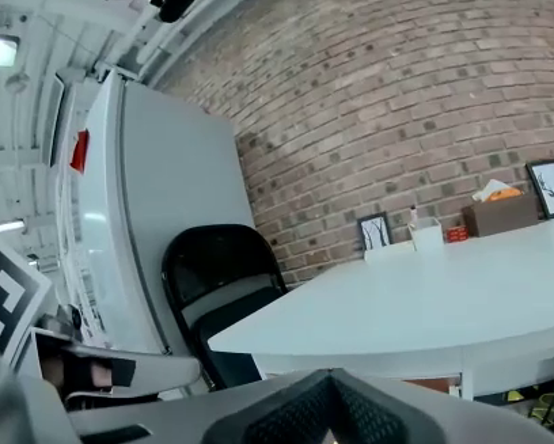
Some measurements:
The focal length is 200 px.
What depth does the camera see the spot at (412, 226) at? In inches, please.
22.2 in
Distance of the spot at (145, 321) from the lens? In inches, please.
17.5 in
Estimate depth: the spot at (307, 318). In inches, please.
10.1 in
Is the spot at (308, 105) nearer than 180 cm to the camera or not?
yes
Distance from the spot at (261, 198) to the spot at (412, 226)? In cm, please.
65.2 cm
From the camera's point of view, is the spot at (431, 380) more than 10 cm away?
yes
